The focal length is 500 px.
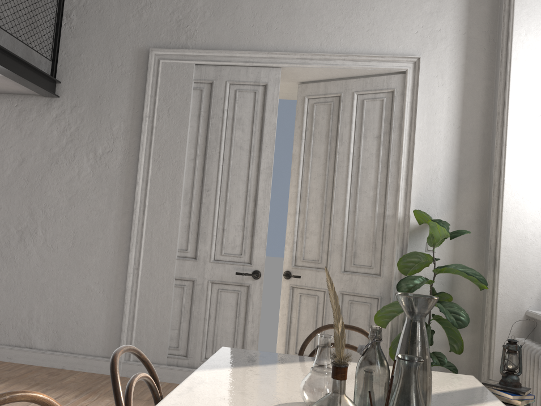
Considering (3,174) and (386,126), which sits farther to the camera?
(3,174)

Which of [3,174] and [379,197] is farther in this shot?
[3,174]

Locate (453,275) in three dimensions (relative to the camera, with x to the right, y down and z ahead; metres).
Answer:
(1.49, 0.59, 4.10)

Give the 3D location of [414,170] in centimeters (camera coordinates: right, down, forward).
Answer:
(120, -27, 422)

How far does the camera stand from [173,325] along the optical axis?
4.39 m

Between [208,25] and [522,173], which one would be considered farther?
[208,25]

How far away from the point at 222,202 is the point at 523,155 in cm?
242

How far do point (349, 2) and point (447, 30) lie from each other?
871mm

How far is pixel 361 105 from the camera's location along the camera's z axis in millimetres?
4503

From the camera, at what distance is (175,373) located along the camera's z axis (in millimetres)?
4287

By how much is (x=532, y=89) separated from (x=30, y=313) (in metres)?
4.60

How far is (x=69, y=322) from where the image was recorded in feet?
14.7

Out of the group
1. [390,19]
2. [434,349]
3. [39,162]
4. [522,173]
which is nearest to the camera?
[522,173]

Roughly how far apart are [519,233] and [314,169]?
5.88 feet

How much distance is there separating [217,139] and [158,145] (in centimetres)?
53

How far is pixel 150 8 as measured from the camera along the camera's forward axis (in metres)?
4.65

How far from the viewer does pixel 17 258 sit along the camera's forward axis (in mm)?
4596

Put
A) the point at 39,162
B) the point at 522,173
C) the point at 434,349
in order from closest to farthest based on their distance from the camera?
the point at 522,173 < the point at 434,349 < the point at 39,162

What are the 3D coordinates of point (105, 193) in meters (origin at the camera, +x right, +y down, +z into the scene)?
(-1.50, -0.08, 4.54)

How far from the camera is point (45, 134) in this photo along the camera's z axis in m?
4.67

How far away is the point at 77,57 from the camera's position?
15.4ft

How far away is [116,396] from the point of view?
1323mm

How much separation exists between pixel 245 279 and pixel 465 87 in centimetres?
246
